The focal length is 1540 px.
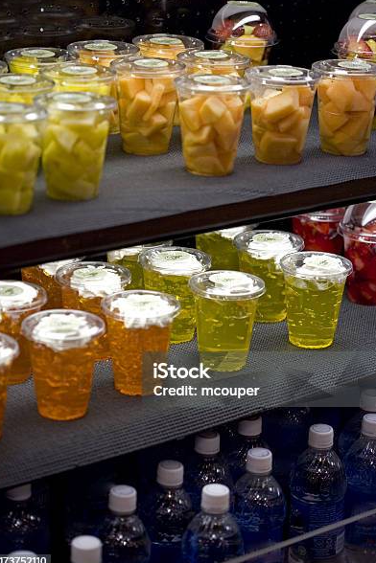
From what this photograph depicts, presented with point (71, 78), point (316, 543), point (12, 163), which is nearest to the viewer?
point (12, 163)

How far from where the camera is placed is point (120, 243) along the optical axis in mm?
2476

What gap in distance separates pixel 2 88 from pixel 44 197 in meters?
0.20

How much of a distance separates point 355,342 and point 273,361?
245 mm

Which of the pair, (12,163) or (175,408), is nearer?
(12,163)

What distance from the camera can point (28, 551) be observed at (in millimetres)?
2753

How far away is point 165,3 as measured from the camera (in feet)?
11.9

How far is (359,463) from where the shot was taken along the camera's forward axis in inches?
139

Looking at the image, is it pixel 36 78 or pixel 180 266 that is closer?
pixel 36 78

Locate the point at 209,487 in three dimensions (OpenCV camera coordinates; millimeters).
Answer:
(41, 391, 2910)

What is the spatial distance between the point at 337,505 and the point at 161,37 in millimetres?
1097

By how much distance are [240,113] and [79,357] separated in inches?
21.5

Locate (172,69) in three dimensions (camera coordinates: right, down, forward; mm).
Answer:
(-30, -406, 2936)

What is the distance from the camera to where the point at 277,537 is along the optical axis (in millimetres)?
3271

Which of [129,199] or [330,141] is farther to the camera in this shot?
[330,141]

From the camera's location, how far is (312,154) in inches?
122

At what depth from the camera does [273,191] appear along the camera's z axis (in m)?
2.74

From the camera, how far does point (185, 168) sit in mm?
2894

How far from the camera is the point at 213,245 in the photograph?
3.56 metres

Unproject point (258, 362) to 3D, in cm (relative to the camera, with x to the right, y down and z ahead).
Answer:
(14, 17, 315)

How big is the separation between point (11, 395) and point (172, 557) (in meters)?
0.50

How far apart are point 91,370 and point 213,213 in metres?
0.37

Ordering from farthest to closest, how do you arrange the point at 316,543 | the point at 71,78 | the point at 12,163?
the point at 316,543, the point at 71,78, the point at 12,163
